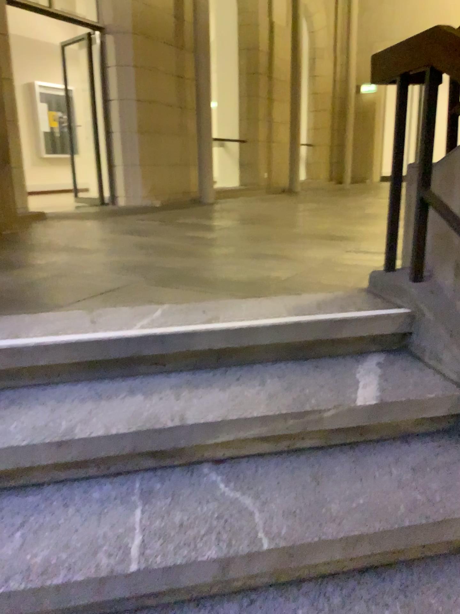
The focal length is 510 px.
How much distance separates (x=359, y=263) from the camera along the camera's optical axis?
2643 millimetres

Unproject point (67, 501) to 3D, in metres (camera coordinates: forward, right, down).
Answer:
(1.31, -0.41, 0.51)

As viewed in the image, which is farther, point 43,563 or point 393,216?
point 393,216

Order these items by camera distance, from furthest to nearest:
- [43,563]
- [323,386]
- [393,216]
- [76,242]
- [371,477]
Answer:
[76,242] → [393,216] → [323,386] → [371,477] → [43,563]

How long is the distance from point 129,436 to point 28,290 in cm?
111

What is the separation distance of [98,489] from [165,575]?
1.05ft

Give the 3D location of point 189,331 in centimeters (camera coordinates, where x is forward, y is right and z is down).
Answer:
(168, -13, 10)

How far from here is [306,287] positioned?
2.15 metres

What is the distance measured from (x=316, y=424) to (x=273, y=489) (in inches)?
9.5

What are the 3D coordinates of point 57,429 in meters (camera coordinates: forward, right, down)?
(1.37, -0.46, 0.34)

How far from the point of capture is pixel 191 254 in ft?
9.71

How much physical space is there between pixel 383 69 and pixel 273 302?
3.20ft

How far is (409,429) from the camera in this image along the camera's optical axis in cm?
159

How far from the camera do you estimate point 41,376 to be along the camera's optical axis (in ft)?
5.30

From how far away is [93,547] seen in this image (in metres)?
1.15

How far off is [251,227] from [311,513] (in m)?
2.96

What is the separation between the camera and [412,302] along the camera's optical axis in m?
1.84

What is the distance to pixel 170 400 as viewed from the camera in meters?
1.52

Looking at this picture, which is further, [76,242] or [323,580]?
[76,242]

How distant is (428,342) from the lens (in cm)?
174

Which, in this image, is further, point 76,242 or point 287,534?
point 76,242

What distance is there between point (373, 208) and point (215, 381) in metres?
3.65

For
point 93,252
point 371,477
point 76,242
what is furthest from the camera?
point 76,242
